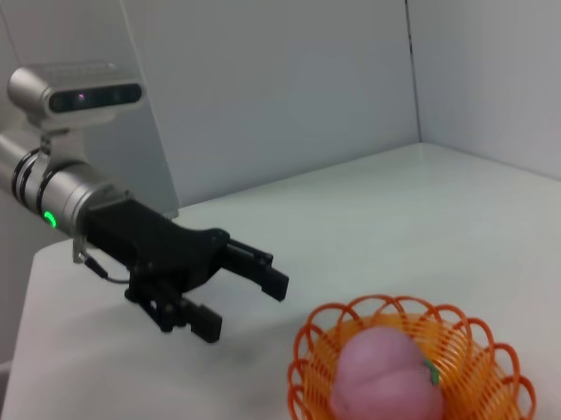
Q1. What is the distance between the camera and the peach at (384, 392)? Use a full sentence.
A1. The camera sees the peach at (384, 392) at a depth of 29.3 cm.

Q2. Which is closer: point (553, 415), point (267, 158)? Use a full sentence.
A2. In this photo, of point (553, 415) and point (267, 158), the one closer to the camera is point (553, 415).

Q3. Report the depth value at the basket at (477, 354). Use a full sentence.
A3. The depth at the basket at (477, 354) is 34.3 cm.

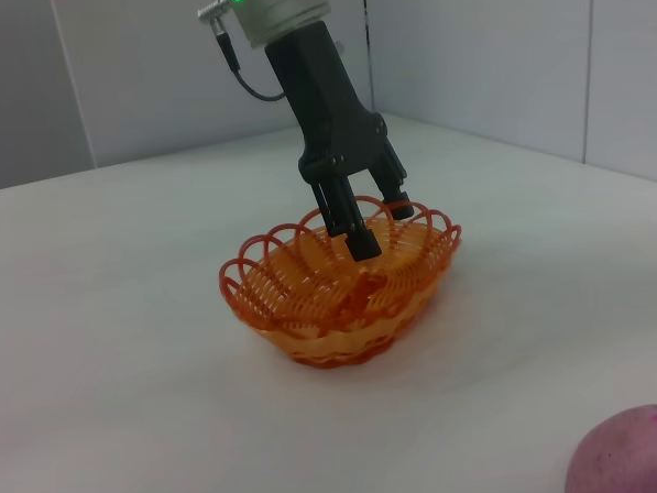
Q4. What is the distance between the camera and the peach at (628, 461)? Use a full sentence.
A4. The camera sees the peach at (628, 461) at a depth of 22.5 cm.

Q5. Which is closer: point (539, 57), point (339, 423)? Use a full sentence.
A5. In this photo, of point (539, 57) and point (339, 423), the one closer to the camera is point (339, 423).

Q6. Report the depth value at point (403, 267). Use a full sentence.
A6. The depth at point (403, 267) is 41.4 cm.

